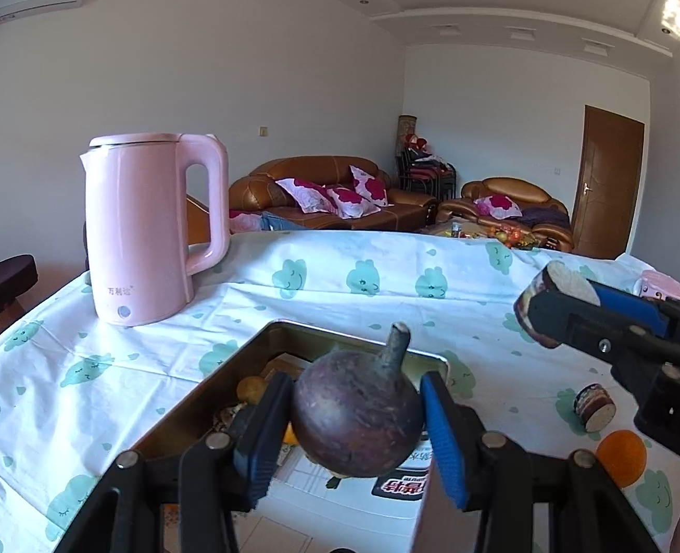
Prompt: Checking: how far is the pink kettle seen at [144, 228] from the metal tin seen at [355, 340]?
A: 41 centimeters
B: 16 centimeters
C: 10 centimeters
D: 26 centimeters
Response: D: 26 centimeters

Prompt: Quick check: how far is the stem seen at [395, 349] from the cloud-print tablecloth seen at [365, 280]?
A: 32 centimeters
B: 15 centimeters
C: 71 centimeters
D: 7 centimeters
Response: A: 32 centimeters

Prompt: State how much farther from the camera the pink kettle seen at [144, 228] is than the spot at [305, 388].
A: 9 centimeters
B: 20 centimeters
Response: B: 20 centimeters

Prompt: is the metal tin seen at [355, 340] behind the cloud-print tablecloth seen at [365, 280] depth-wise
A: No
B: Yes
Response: A: No

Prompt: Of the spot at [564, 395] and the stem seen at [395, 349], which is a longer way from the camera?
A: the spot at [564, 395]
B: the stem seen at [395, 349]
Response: A: the spot at [564, 395]

